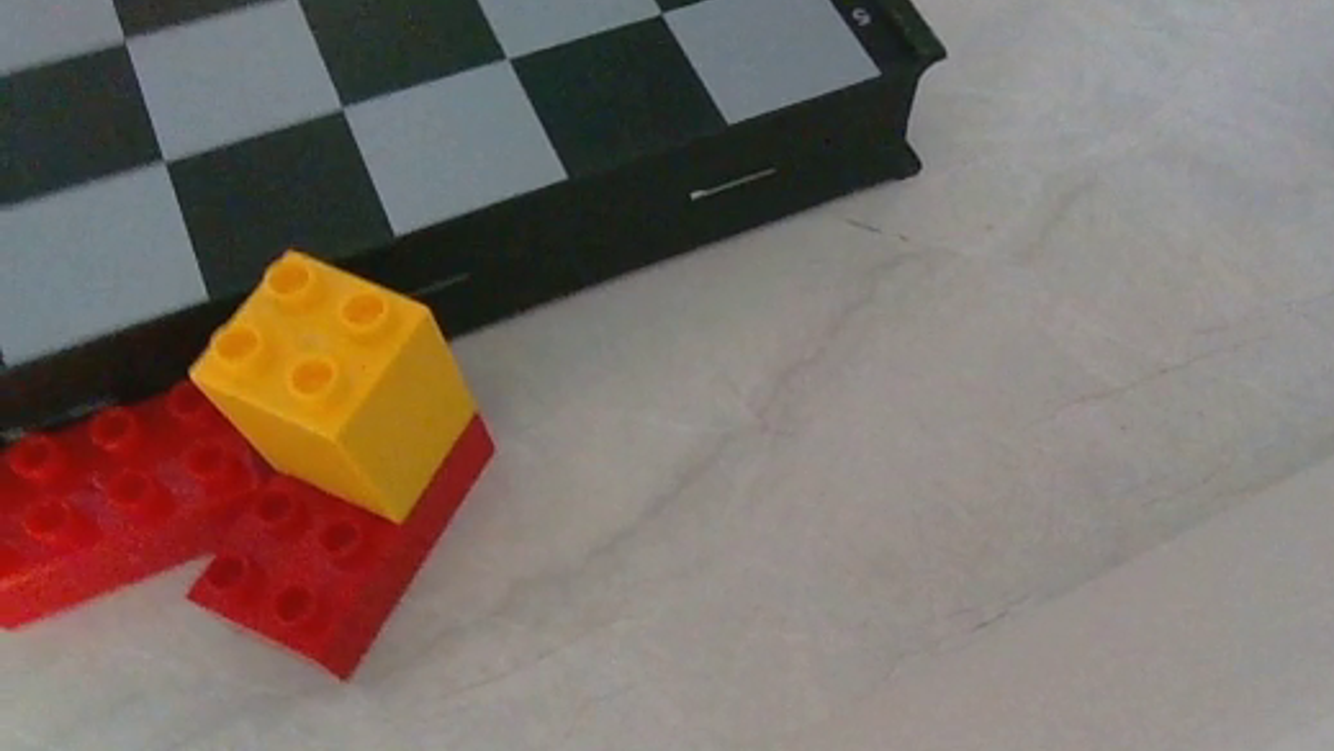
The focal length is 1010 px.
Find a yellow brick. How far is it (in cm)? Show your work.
Position in the image: (335, 371)
Opposite edges: (237, 311), (447, 451)
Span in pixels = sqrt((447 - 237)^2 + (451 - 311)^2) = 252 px
Real span ≈ 4.8 cm
Distance = focal length * real span / span in pixels = 1010 * 4.8 / 252 = 19.2 cm
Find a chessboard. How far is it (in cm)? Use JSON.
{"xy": [489, 106], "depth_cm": 23.3}
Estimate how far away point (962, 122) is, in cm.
29.3
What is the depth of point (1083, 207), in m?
0.283
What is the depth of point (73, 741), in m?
0.210
